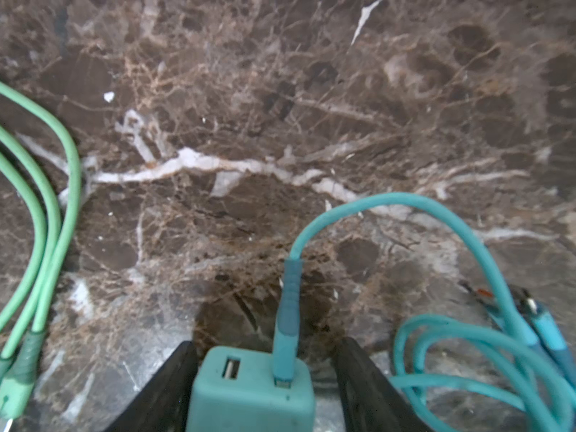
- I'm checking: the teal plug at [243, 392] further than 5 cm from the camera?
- yes
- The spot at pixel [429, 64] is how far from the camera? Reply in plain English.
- It's roughly 9.5 cm from the lens.
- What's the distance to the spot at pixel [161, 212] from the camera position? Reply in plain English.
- The spot at pixel [161, 212] sits about 9.2 cm away.
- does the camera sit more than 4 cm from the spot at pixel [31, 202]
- yes
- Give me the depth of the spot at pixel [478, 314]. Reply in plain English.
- About 10.2 cm.
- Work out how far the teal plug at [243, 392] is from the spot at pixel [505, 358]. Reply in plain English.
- Just about 9.5 cm.
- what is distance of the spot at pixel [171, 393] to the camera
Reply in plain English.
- The camera is 6.9 cm from the spot at pixel [171, 393].
